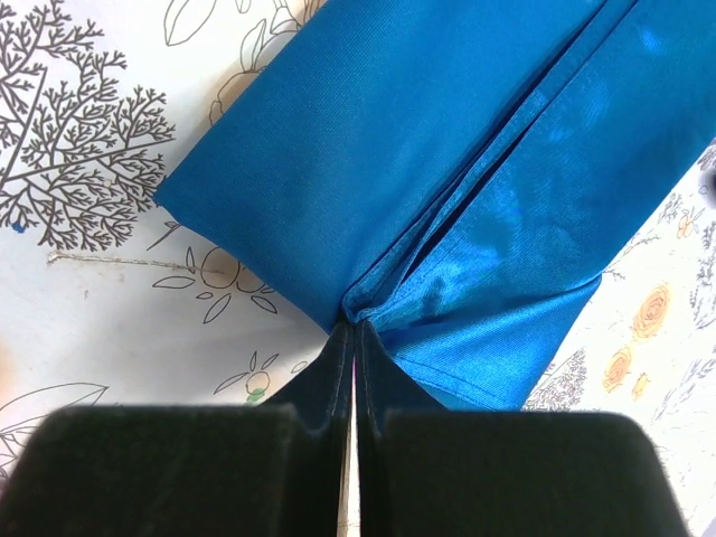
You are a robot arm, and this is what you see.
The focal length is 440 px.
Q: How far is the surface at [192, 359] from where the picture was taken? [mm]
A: about 131 millimetres
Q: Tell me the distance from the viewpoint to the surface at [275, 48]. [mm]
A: about 117 millimetres
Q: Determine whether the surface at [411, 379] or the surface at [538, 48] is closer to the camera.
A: the surface at [411, 379]
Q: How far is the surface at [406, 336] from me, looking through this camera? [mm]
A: about 158 millimetres
